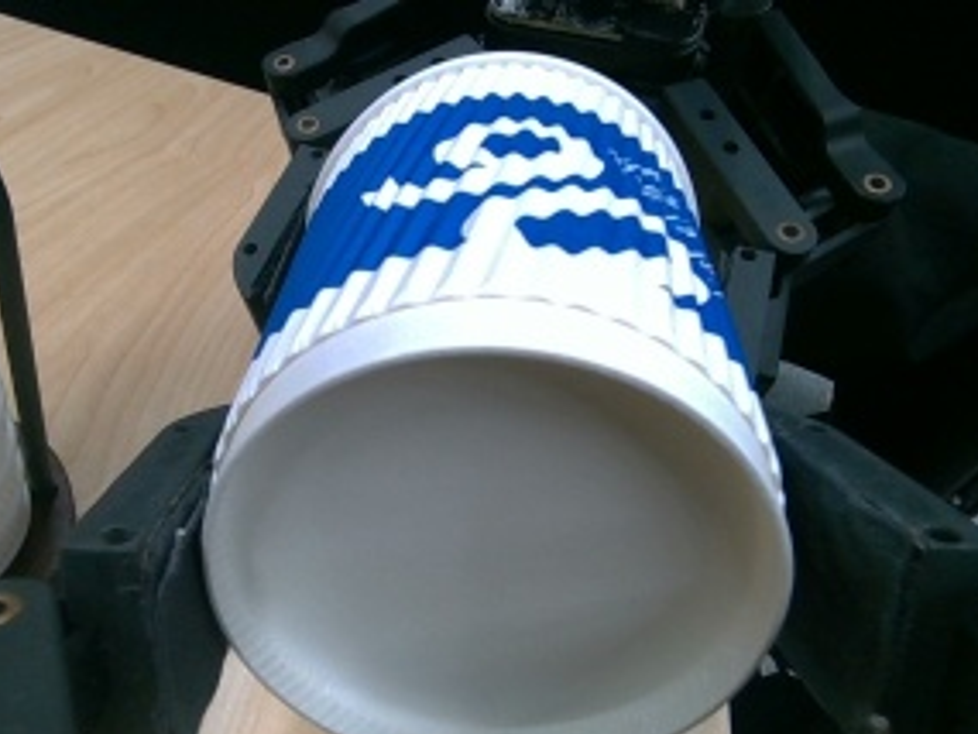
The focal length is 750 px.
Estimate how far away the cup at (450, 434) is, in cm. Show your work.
Physical span ≈ 5.5 cm
Opposite edges: (206, 509), (738, 346)
Span in the image = sqrt((738 - 206)^2 + (509 - 346)^2) = 556 px
Distance from the camera = focal length * physical span / span in the image = 750 * 5.5 / 556 = 7.4 cm
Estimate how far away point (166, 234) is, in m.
0.374
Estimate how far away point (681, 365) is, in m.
0.066
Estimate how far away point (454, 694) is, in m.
0.082
